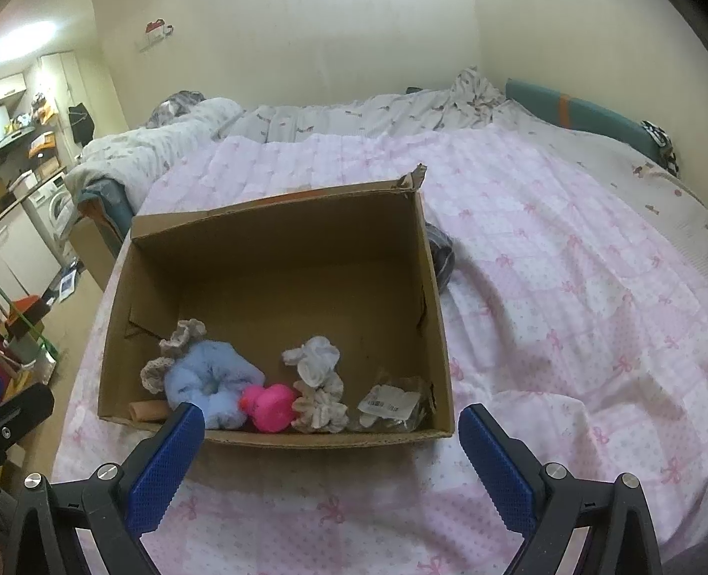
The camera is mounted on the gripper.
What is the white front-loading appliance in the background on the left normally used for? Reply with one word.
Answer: Laundry
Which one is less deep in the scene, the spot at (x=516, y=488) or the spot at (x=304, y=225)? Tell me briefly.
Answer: Going with the spot at (x=516, y=488).
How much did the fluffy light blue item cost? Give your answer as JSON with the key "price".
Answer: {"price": "can't tell from the photo"}
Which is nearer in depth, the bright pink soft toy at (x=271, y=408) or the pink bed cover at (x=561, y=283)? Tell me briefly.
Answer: The bright pink soft toy is nearer the lens.
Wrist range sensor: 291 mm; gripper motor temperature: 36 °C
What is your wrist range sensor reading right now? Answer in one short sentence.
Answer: My wrist range sensor reads 291 mm.
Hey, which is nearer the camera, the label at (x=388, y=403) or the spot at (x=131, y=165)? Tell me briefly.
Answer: The label at (x=388, y=403) is nearer.
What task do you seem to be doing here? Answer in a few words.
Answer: Sorting small items in a box
